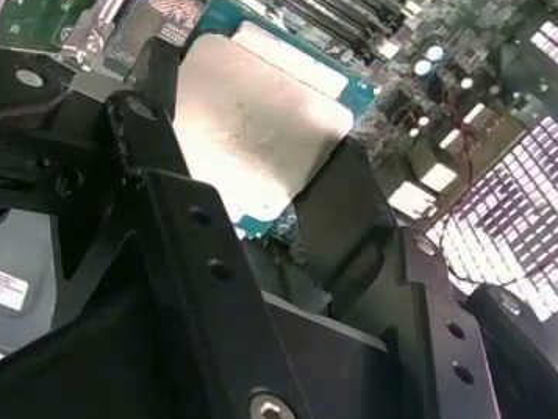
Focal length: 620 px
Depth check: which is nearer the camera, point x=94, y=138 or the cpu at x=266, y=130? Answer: point x=94, y=138
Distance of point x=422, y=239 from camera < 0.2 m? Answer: yes
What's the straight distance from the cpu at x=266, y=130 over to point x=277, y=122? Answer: 0.003 m
